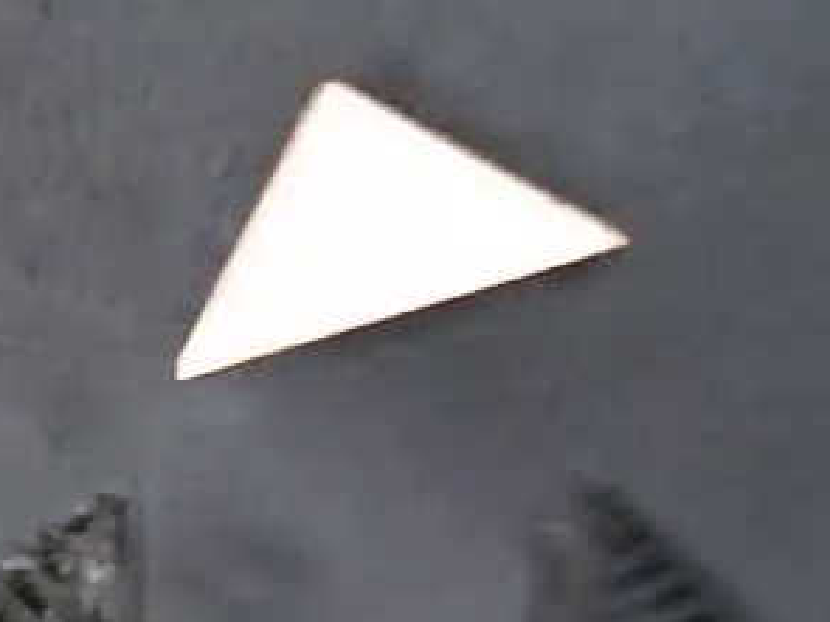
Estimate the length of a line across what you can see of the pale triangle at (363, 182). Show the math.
Real size ~ 2.7 cm
Edge pixels: (334, 83), (403, 314)
Size in pixels = sqrt((403 - 334)**2 + (314 - 83)**2) = 241 px
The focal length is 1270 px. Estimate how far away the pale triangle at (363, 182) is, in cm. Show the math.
Depth = focal length * real size / size in pixels = 1270 * 2.7 / 241 = 14.2 cm
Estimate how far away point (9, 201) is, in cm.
13.8
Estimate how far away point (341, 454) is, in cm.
15.2
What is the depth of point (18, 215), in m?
0.139
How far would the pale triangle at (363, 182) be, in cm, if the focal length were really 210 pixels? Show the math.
Depth = focal length * real size / size in pixels = 210 * 2.7 / 241 = 2.4 cm
